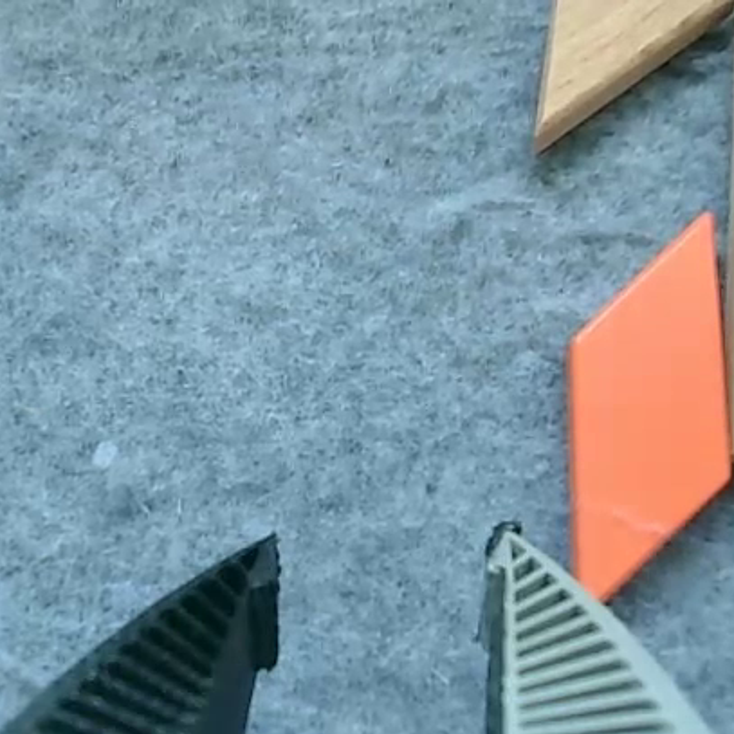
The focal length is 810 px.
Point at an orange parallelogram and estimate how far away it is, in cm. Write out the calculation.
Pixel: (650, 406)
Endpoints: (567, 408), (727, 405)
Size in the image = √((727 - 567)² + (408 - 405)²) = 160 px
Physical size ≈ 2.5 cm
Distance = focal length · physical size / size in the image = 810 · 2.5 / 160 = 12.7 cm
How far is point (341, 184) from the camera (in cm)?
16.5
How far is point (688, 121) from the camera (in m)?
0.156
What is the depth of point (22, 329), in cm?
17.1
